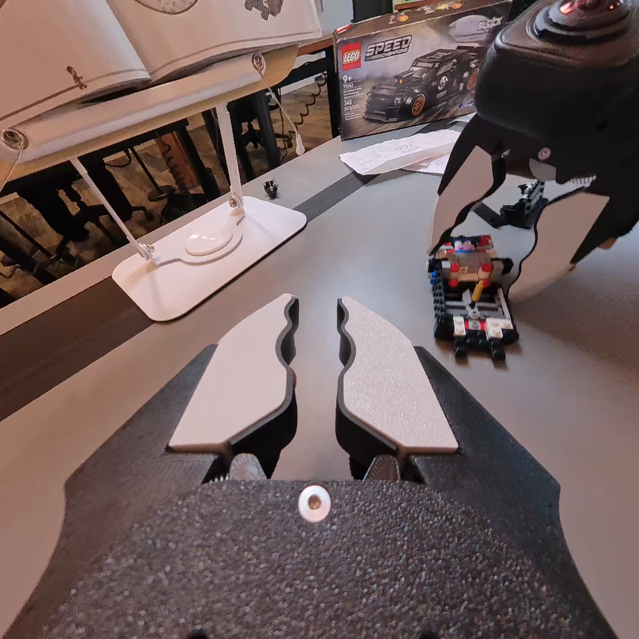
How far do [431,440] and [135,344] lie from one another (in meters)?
0.28

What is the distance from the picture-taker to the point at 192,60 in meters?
0.20

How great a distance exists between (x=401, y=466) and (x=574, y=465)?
15.5 cm

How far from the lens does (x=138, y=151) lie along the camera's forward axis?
3317 mm

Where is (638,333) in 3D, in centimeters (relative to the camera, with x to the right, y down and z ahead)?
(22.5, 1.0, 18.9)

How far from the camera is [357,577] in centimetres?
4.1

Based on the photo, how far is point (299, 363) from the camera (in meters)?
0.22

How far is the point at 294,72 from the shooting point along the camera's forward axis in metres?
1.51

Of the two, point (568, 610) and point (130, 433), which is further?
point (130, 433)

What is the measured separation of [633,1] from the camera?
0.243 ft

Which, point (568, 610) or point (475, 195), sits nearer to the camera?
point (568, 610)

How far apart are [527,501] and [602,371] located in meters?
0.19

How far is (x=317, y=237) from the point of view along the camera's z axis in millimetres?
330

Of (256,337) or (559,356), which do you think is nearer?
(256,337)

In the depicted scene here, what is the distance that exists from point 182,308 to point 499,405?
287mm

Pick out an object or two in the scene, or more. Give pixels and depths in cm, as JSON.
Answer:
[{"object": "grey table", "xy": [363, 249], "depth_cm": 30.1}, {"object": "open booklet", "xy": [173, 42], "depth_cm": 19.5}, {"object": "white book stand", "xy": [207, 256], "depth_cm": 32.7}, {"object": "small black brick sub-assembly", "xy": [522, 207], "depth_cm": 26.8}, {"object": "partly built brick car chassis", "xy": [472, 311], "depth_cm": 20.9}]

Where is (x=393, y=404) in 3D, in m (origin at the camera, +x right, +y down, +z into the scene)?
(0.020, 0.023, 0.073)

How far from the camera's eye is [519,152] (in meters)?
0.16
